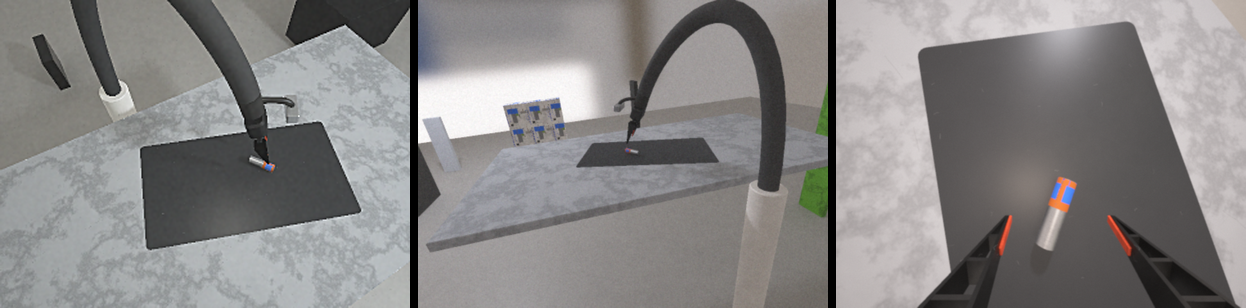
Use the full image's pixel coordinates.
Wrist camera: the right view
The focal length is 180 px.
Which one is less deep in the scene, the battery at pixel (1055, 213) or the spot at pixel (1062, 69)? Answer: battery at pixel (1055, 213)
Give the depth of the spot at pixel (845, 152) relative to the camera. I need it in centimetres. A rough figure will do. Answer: 18
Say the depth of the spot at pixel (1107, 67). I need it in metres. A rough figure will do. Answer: 0.23
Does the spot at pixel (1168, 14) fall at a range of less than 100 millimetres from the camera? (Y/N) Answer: N.
